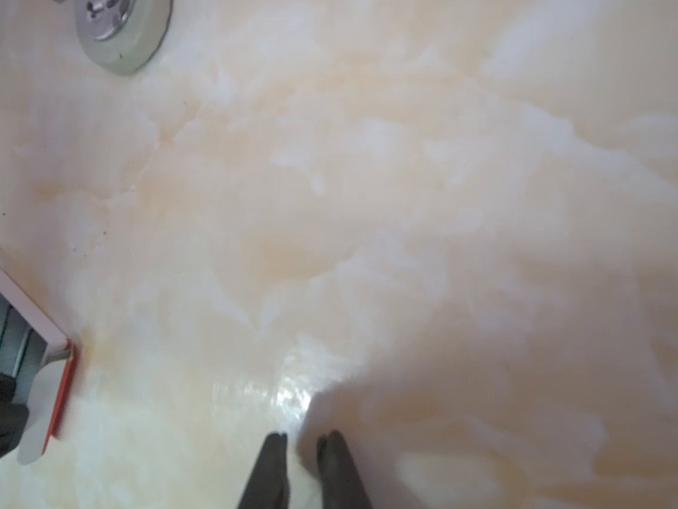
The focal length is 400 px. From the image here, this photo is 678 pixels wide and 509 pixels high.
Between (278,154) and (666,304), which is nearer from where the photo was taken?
(666,304)

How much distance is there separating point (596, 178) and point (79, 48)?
16.0 centimetres

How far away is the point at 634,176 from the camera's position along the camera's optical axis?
0.076m

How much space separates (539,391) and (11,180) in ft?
0.629

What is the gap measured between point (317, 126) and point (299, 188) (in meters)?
0.015

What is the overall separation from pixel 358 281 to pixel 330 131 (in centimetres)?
3.5

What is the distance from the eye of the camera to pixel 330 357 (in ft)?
0.329

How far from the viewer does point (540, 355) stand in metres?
0.084

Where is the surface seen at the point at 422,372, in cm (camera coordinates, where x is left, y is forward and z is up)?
(-1.8, 9.2, -2.4)

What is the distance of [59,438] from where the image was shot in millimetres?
143

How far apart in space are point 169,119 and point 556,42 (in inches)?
3.99

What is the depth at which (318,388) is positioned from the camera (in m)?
0.102

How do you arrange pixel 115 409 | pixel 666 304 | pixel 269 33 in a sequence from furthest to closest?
pixel 115 409, pixel 269 33, pixel 666 304

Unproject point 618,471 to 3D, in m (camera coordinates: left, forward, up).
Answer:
(-0.050, 0.080, -0.036)

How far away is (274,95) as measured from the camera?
0.337 ft

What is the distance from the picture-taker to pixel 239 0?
0.345 ft

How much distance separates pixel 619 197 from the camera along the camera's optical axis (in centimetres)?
7.7

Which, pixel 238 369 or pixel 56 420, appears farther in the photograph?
pixel 56 420

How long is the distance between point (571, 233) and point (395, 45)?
0.171 feet

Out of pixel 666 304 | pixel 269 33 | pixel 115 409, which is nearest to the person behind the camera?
pixel 666 304

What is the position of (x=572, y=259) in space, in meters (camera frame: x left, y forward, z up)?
(-0.044, 0.081, -0.001)

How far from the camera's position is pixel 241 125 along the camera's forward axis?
0.351 feet
